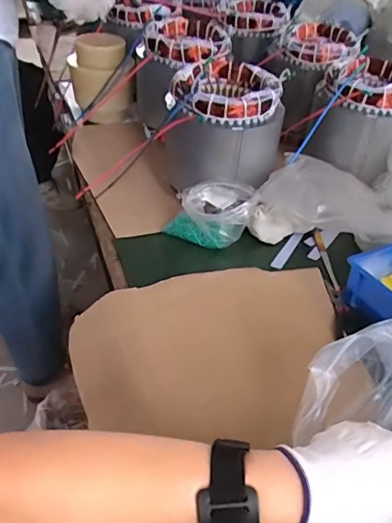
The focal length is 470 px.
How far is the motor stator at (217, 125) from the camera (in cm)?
66.3
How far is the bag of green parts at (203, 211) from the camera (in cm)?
61.0
